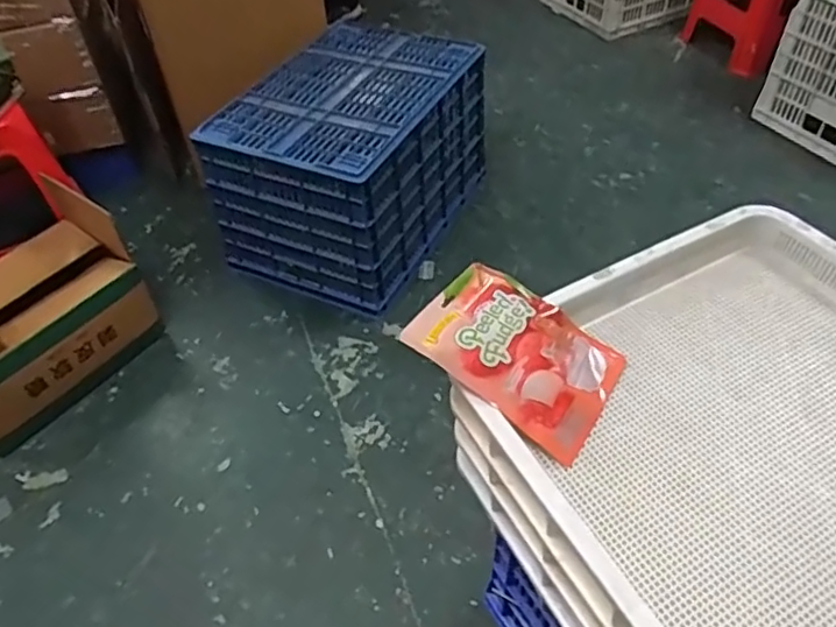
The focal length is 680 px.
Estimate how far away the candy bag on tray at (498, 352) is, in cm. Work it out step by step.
Opposite edges: (440, 292), (600, 416)
True size ≈ 21.7 cm
Apparent size = sqrt((600 - 440)^2 + (416 - 292)^2) = 202 px
Distance = focal length * true size / apparent size = 680 * 21.7 / 202 = 73.0 cm
